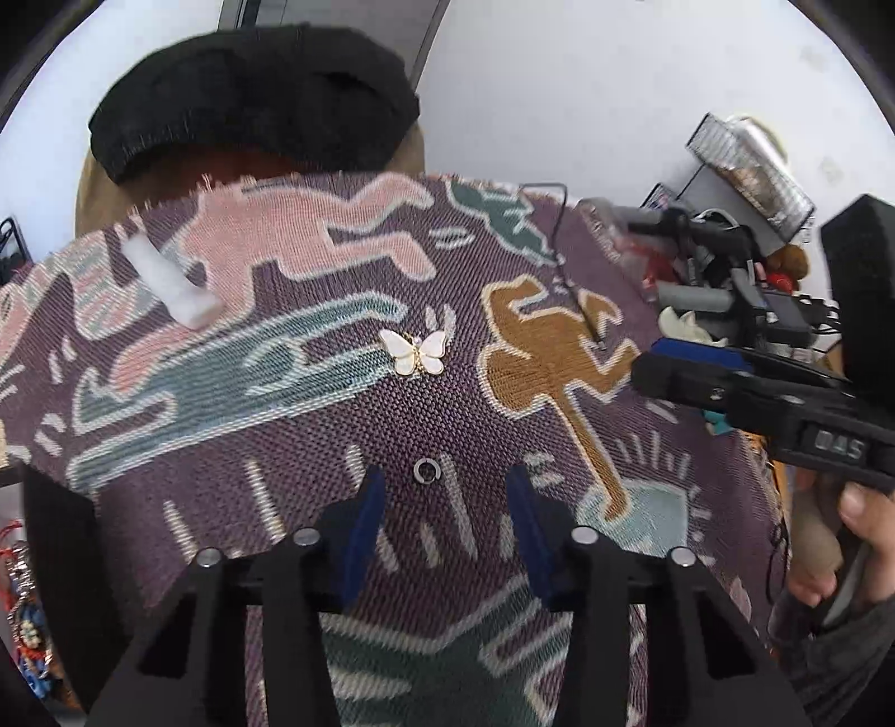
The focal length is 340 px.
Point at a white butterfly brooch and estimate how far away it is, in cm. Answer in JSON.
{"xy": [414, 354], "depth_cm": 19.4}
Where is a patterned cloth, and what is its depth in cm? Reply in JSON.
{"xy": [222, 435], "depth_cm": 13.9}
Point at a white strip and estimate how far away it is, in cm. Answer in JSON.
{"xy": [265, 506], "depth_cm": 13.1}
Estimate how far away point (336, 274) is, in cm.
21.5
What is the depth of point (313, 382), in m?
0.170
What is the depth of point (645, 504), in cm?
19.6
